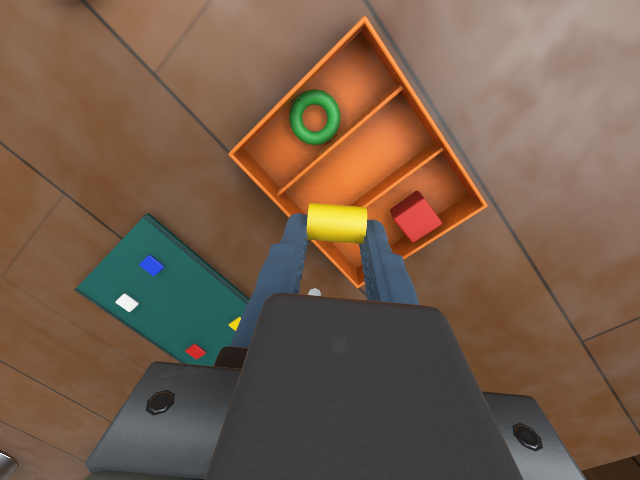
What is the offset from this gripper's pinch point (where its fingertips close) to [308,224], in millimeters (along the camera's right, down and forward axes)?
(-14, -2, -20)

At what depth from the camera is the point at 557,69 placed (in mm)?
198

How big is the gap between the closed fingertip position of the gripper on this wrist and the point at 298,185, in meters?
0.087

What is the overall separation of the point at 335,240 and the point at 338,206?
0.018 metres

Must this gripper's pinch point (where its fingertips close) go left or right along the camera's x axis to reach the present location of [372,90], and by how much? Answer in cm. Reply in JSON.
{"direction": "right", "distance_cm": 2.8}

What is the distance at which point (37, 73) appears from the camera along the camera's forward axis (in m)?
0.215

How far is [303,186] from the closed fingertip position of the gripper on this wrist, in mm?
86

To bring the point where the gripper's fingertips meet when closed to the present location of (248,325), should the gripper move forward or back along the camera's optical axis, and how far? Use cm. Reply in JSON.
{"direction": "back", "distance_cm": 8.2}

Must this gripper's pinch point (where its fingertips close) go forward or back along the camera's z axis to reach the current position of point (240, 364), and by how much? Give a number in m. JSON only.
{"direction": "back", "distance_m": 0.097}

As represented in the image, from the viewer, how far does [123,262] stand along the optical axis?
283mm

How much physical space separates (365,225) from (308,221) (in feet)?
0.094

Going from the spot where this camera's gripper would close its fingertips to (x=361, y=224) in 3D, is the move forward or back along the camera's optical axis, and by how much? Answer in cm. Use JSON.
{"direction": "back", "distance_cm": 2.1}

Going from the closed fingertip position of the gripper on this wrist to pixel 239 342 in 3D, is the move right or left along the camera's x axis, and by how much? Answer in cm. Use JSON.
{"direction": "left", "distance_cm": 3.1}

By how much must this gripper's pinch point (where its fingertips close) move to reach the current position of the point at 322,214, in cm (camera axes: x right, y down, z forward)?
(-0.7, -0.7, -2.0)

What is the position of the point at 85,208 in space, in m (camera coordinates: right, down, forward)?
(-0.211, -0.028, 0.264)

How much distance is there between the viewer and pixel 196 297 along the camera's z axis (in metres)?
0.298

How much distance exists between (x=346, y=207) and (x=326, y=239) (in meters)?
0.020

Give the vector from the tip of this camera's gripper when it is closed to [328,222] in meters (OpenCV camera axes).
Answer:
(-0.004, -0.003, -0.020)

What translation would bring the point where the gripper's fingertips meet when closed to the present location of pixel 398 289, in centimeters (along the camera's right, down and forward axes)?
(2.0, 2.4, -6.2)

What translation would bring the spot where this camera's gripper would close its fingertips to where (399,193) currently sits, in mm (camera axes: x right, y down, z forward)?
(57, -32, 72)
